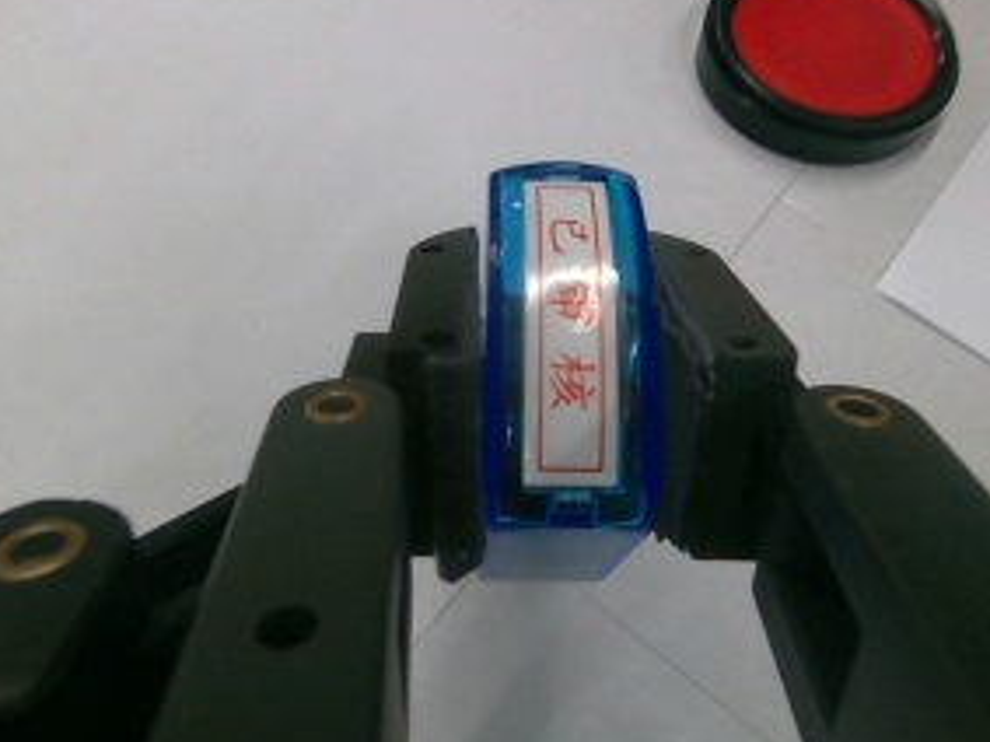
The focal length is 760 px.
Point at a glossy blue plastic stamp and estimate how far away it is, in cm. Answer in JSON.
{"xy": [571, 404], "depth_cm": 9.9}
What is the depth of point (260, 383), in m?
0.17
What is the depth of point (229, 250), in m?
0.19
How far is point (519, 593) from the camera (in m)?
0.15
